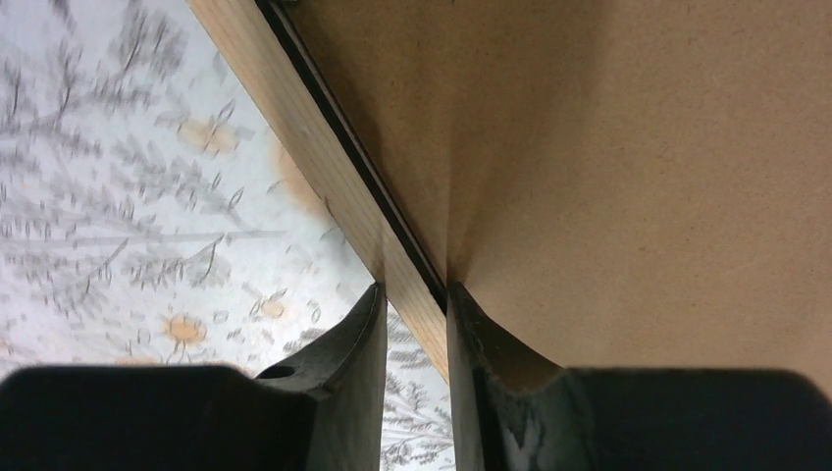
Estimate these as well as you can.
> Report fingertip-to-brown backing seen at (x=638, y=177) range. Roughly is fine.
8 centimetres
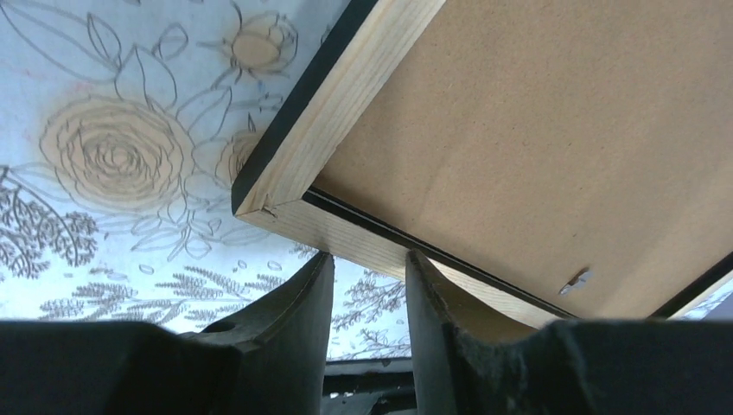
> Report fingertip-to-wood rail seen at (x=346, y=111) range. Roughly is fine.
6 centimetres
